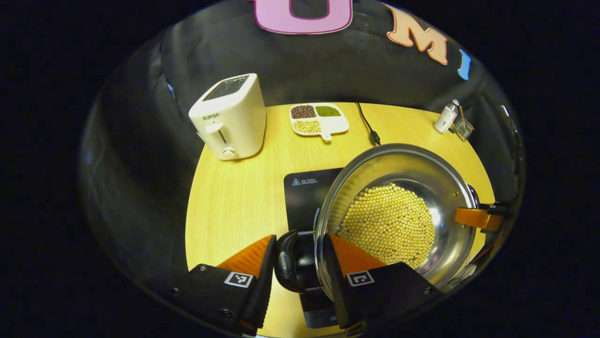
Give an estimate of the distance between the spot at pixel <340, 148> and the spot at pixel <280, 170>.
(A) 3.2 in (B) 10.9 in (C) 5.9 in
C
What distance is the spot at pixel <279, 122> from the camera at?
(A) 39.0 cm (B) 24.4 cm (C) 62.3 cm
A
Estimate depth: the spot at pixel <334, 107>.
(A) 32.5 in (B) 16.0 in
B
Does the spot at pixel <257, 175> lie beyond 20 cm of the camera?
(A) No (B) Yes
B
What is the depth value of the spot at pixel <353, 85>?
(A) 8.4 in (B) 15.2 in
B
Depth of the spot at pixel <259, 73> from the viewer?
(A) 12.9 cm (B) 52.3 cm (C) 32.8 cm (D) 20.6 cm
C
